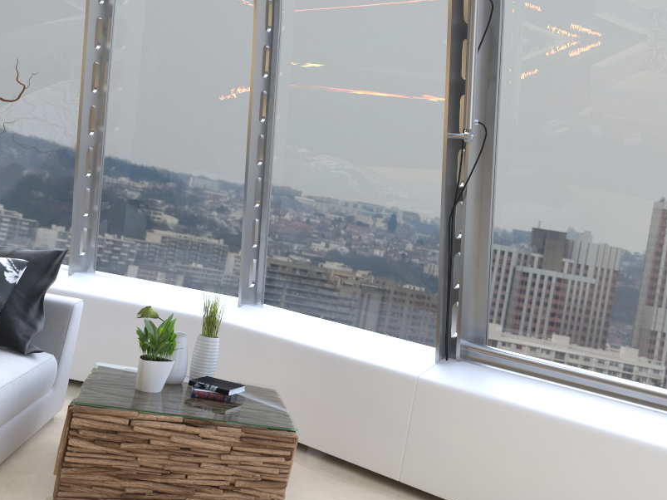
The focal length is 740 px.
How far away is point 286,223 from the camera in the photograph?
5.16 meters

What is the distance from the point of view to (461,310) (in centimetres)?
414

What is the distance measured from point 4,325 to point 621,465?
9.90 ft

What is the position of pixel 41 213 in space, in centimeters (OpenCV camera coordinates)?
(-215, -27, 552)

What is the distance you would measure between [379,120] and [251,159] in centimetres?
94

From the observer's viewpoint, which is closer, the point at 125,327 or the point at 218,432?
the point at 218,432

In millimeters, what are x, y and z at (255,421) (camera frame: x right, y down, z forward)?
(-344, 756, 3295)

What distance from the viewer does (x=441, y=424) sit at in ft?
12.9

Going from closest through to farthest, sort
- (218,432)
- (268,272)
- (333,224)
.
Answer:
(218,432), (333,224), (268,272)

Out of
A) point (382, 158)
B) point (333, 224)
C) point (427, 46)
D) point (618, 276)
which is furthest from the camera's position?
point (333, 224)

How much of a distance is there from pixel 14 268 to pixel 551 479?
287 cm

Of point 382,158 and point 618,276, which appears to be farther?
point 382,158

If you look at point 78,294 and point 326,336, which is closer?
point 326,336

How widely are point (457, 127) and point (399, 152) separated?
1.89 feet

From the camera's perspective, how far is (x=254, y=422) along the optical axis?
3279 millimetres

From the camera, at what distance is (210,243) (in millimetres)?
5410

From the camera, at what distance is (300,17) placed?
4.77m

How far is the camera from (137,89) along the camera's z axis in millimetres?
5162

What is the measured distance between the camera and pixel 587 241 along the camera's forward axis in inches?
152

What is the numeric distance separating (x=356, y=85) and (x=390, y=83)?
25 centimetres

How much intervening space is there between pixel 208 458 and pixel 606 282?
2184 millimetres

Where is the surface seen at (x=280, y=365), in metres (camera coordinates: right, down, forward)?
(-0.33, 0.72, 4.62)

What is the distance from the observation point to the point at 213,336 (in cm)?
393
